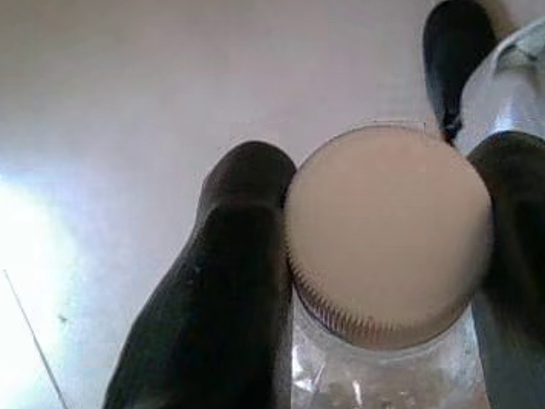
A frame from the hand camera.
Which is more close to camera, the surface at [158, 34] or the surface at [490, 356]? Should be the surface at [490, 356].
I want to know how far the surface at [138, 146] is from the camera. About 0.683 metres.
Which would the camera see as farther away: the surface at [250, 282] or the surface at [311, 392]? The surface at [311, 392] lies farther out.
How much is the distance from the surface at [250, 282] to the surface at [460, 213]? Approximately 0.030 metres.
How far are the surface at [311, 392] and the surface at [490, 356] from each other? About 0.039 metres, straight-line.
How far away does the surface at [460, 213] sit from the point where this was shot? Depth: 0.080 metres.
